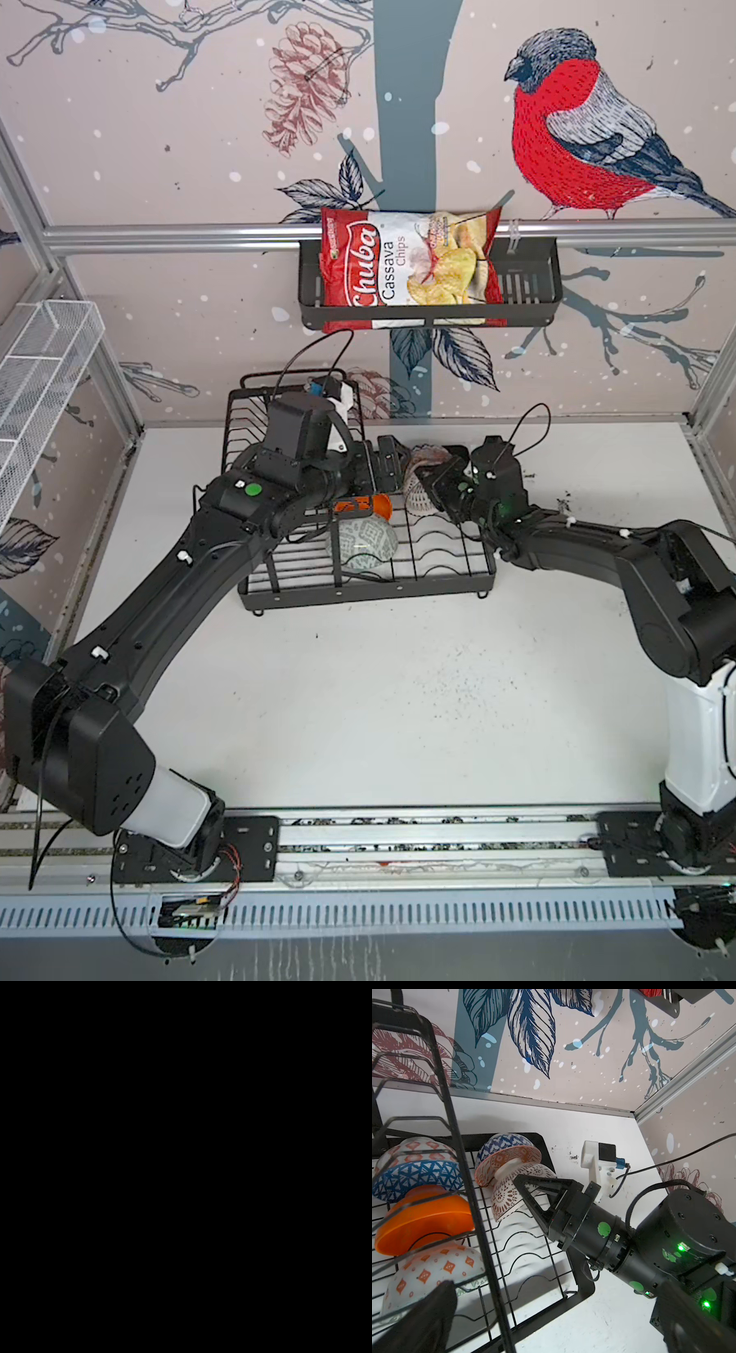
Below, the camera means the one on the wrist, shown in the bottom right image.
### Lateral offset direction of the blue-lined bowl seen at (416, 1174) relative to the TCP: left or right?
left

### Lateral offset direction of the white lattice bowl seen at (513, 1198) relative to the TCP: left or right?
left

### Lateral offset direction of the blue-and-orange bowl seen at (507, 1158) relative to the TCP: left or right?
left

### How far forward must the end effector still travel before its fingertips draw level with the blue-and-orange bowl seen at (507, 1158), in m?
approx. 0.243 m

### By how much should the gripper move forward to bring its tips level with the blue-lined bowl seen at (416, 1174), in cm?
approx. 16.6 cm

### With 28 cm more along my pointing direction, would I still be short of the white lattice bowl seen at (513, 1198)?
no

